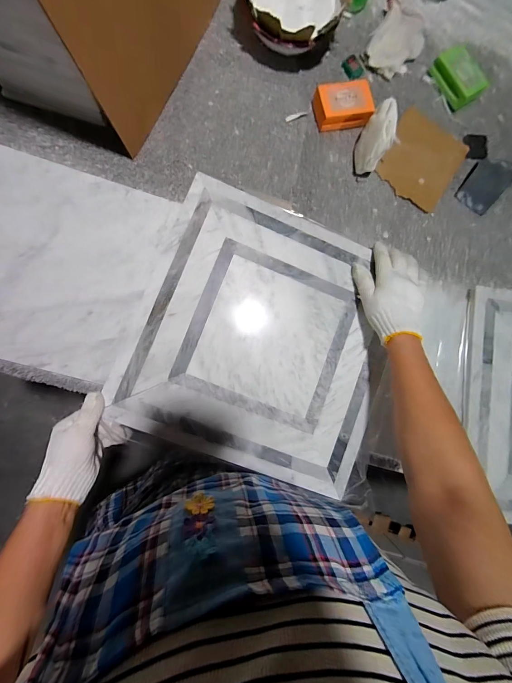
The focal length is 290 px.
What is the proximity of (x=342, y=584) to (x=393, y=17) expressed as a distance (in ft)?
2.81

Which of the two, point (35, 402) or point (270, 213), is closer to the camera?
point (270, 213)

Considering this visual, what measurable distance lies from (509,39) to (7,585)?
3.954ft

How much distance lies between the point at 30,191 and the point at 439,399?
25.57 inches

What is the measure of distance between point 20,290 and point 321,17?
25.44 inches

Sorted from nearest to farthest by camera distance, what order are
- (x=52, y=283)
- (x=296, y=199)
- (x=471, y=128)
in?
(x=52, y=283)
(x=296, y=199)
(x=471, y=128)

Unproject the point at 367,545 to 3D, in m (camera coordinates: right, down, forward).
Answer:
(0.086, 0.158, 0.221)

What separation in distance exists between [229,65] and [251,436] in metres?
0.63

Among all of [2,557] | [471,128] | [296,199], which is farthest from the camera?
[471,128]

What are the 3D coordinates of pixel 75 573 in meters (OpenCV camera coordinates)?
(-0.135, 0.174, 0.214)

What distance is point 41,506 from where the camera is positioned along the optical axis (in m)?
0.33

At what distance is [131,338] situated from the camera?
0.42m

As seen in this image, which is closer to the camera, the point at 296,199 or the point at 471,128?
the point at 296,199

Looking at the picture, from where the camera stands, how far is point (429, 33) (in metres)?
0.54

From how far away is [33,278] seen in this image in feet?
1.38

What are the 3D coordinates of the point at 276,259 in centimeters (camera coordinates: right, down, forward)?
(3.3, -13.1, 45.7)

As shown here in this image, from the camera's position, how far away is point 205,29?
0.49 metres

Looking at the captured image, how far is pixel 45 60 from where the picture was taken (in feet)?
1.23

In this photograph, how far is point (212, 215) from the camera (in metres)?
0.45

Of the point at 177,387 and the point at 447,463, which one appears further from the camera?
the point at 177,387

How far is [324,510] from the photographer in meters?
0.26

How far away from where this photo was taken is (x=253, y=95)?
49.7 cm

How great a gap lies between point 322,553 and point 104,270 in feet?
1.44
